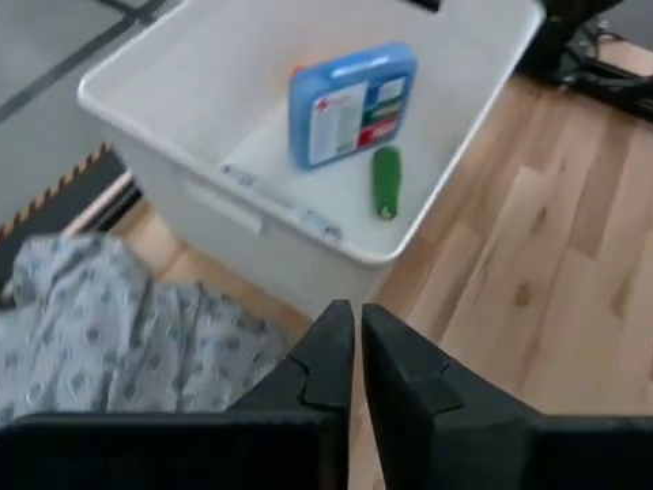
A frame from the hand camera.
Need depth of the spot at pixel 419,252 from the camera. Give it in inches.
That's 21.8 inches.
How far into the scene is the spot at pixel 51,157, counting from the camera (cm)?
It's 176.6 centimetres away.
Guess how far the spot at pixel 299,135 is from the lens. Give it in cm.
Close to 53.5 centimetres.
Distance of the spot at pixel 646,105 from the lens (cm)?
Maybe 69.6 centimetres.
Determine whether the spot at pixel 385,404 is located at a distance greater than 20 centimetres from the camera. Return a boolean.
False
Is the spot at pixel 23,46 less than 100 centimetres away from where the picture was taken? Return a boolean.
False
